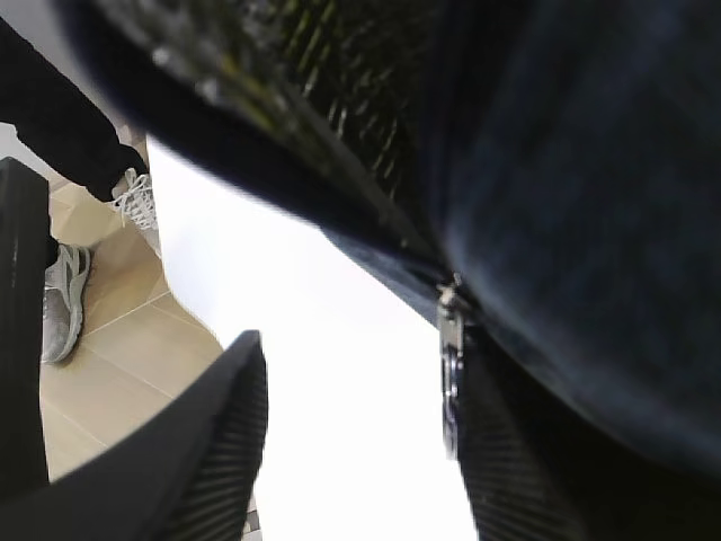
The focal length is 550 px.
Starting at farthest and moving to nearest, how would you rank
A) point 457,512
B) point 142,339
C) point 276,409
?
point 142,339 > point 276,409 > point 457,512

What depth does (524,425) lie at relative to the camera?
8.0cm

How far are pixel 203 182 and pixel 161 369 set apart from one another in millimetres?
946

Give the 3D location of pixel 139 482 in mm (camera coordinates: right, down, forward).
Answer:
(-27, 28, 66)

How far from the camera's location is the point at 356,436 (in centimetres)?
19.3

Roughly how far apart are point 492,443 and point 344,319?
12.7 cm

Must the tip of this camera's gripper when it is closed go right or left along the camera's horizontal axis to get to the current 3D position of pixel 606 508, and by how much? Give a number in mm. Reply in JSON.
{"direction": "right", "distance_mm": 27}

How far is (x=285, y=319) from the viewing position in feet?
0.74

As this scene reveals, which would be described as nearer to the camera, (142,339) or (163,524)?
(163,524)

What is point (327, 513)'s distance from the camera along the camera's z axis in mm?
185

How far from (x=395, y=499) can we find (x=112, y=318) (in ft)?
3.96

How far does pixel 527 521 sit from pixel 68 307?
53.30 inches

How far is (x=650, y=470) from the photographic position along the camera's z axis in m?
0.07

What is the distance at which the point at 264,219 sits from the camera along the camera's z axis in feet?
0.82

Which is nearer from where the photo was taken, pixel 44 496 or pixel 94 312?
pixel 44 496

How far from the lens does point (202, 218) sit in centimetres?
26.8

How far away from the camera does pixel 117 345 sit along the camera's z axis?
1.20 metres

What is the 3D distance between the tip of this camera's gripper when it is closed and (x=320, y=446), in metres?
0.09

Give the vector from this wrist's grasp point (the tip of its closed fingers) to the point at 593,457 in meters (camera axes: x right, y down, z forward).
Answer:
(0.031, 0.002, -0.049)

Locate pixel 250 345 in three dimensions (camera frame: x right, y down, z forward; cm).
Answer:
(-2.2, 1.8, 10.6)

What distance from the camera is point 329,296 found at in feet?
0.72

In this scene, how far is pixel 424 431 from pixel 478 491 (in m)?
0.09

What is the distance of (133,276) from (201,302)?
3.658 feet

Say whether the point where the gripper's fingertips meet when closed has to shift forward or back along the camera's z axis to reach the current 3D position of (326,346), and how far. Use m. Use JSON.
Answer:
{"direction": "forward", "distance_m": 0.092}

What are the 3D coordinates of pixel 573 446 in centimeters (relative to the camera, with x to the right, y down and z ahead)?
(2.8, 2.7, 7.5)

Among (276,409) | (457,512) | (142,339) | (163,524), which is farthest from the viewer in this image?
(142,339)

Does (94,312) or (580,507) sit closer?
(580,507)
